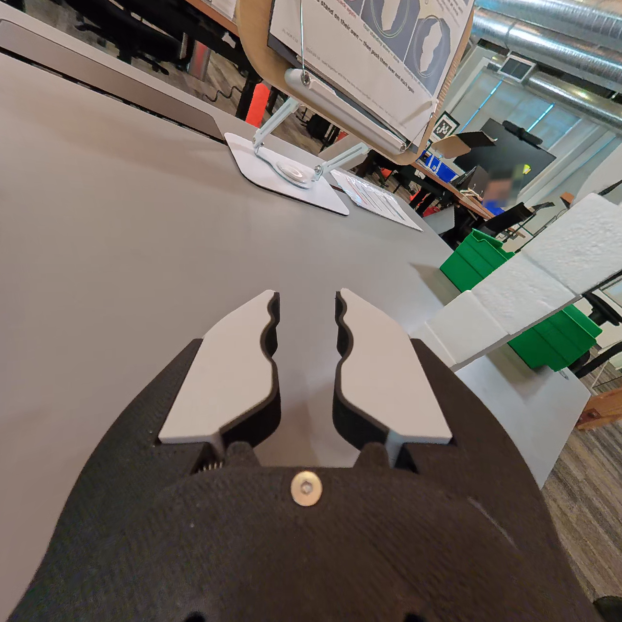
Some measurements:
> The tilted board at pixel x=353, y=60 and the white base plate at pixel x=269, y=158: which one is nearer to the camera? Answer in JSON.
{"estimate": "tilted board"}
> Measure the white base plate at pixel x=269, y=158 to the tilted board at pixel x=353, y=60, straight line. I need it in millimetres. A rough figure will do. Answer in JSON.
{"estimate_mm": 201}
> Is the surface at x=462, y=135 nearer than 1000 millimetres to the camera or not? Answer in JSON.
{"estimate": false}
